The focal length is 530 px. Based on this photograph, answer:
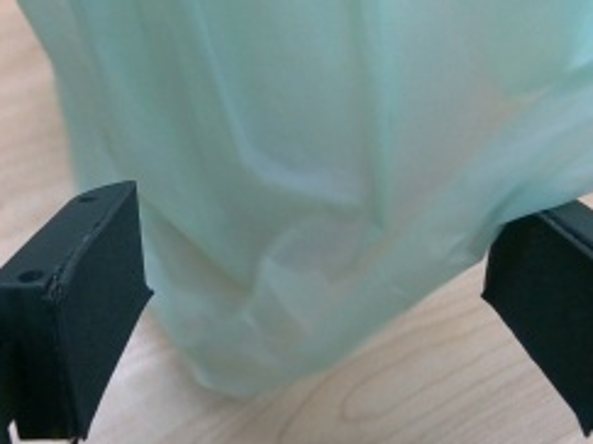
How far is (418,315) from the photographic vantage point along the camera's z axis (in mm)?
190

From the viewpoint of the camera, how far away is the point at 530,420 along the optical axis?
0.564ft

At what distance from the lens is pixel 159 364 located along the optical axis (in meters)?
0.174

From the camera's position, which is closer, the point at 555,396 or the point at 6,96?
the point at 555,396

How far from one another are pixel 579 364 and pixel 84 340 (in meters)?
0.074

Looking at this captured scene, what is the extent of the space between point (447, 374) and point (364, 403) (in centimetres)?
3.0

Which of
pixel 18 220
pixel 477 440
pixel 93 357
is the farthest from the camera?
pixel 18 220

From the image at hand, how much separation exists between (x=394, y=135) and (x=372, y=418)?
102mm

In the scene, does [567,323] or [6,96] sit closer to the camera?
[567,323]

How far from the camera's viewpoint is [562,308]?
0.278 ft

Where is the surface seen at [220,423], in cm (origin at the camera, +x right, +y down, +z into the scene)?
(-2.4, 6.3, 16.6)

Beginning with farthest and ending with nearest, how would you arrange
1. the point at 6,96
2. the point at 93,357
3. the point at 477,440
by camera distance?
1. the point at 6,96
2. the point at 477,440
3. the point at 93,357

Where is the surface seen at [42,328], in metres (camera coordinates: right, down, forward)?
(-0.033, 0.014, 0.068)

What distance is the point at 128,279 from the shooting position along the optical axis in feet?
0.307

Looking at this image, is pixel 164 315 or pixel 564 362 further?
pixel 164 315

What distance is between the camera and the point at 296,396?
17.2 centimetres

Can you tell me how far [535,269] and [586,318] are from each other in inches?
0.53

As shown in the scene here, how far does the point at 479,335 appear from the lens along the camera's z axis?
18.7 cm

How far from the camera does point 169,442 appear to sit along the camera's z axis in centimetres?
16.1

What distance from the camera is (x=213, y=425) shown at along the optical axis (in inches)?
6.50

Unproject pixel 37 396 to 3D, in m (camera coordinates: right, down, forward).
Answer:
(-0.036, 0.024, 0.072)

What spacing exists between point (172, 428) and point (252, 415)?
25 millimetres
